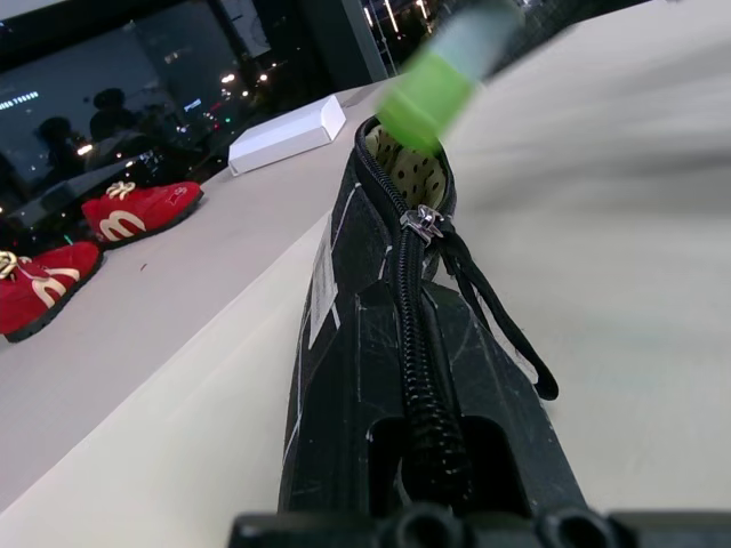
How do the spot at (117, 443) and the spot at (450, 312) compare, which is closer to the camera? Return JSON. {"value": "spot at (450, 312)"}
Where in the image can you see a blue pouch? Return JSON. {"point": null}
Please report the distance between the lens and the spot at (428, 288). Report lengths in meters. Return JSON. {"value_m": 0.082}
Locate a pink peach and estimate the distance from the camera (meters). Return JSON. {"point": null, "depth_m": null}
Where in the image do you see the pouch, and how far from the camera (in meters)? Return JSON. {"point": [388, 376], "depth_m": 0.066}
